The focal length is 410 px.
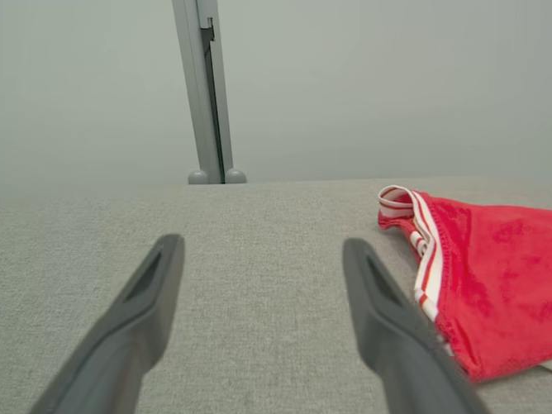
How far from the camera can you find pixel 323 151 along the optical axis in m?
0.73

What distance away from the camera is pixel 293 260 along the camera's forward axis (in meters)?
0.32

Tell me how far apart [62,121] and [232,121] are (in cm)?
30.3

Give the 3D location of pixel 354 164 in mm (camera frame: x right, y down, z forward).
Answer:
(140, -78, 741)

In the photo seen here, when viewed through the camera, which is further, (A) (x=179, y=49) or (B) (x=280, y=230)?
(A) (x=179, y=49)

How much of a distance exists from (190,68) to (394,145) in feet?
1.22

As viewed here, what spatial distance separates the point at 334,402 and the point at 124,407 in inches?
7.08

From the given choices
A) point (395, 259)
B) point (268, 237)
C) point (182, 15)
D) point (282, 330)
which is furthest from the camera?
point (182, 15)

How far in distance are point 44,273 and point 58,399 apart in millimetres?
301

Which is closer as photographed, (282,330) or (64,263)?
(282,330)

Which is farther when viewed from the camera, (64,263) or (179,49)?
(179,49)

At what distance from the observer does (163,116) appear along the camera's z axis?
0.70 meters

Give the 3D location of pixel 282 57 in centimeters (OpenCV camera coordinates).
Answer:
(0.9, -23.7, 64.8)

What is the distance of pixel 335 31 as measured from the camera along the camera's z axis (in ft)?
2.06

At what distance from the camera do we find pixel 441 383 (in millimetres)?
65

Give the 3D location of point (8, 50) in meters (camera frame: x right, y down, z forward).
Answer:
(-0.437, -0.256, 0.651)

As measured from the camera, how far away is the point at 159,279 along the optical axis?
0.284 feet

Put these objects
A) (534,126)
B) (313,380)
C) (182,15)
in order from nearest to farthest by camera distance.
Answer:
1. (313,380)
2. (182,15)
3. (534,126)

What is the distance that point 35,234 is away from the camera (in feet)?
1.22

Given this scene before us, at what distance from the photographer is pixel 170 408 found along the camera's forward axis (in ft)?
0.71

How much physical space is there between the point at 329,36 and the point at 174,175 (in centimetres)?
36.1

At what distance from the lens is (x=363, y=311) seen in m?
0.09

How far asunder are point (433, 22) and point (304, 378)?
579mm
